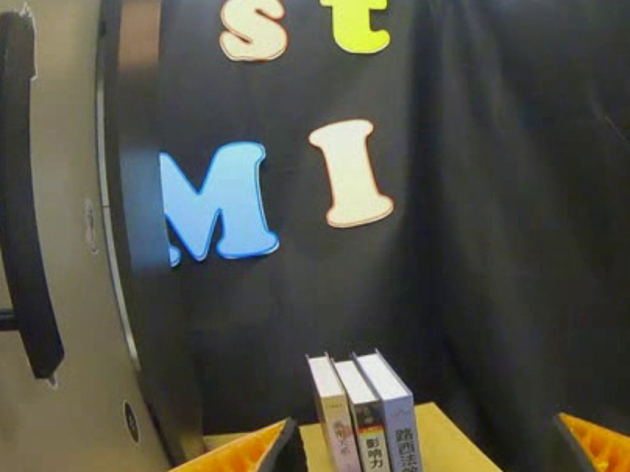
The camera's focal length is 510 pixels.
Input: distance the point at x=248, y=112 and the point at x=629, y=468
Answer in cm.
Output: About 106.2cm.
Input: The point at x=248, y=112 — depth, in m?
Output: About 1.064m.
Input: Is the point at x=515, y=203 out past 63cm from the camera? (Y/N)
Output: Y.
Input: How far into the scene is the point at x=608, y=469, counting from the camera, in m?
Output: About 0.102m.
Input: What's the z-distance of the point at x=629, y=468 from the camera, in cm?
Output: About 9.7cm.
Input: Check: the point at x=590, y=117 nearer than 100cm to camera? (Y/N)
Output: Y.
